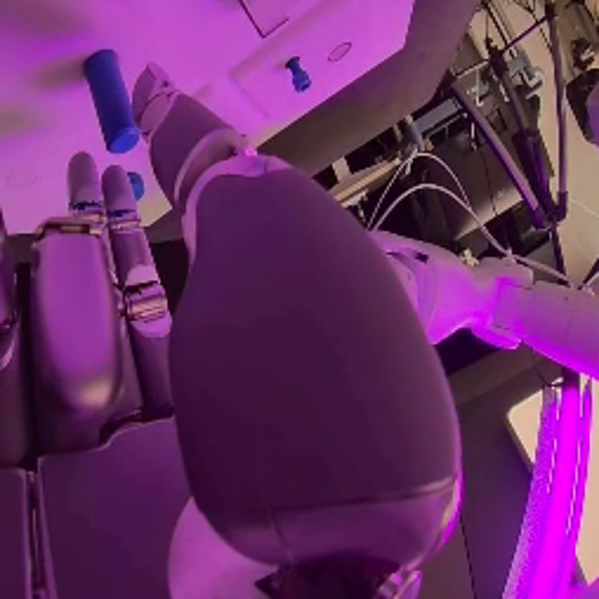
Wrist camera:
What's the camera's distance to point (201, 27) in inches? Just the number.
5.5
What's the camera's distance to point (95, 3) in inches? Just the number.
3.4
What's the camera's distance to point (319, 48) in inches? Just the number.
8.5
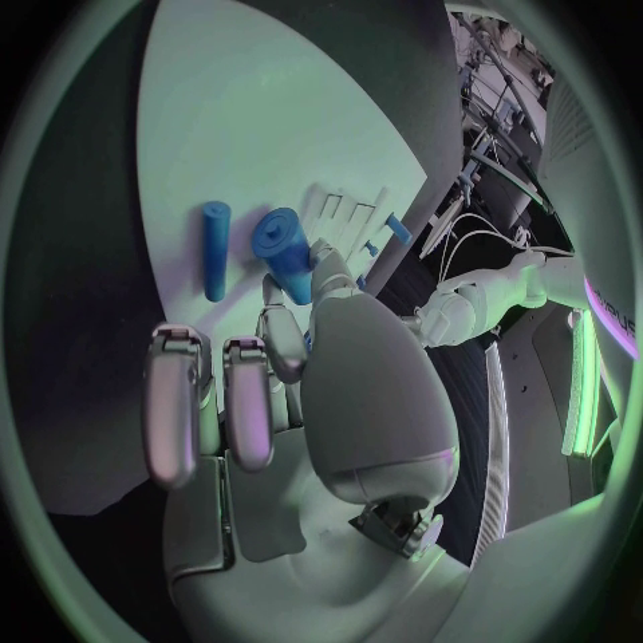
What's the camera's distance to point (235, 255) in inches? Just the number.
4.4
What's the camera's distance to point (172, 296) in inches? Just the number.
3.6
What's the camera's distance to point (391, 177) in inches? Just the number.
7.0
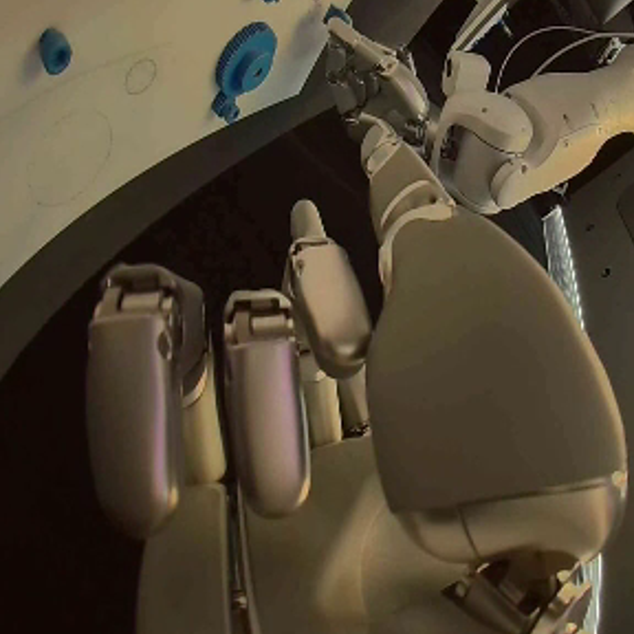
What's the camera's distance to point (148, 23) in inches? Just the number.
5.1
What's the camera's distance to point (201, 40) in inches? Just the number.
6.9
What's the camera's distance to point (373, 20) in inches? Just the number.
14.1
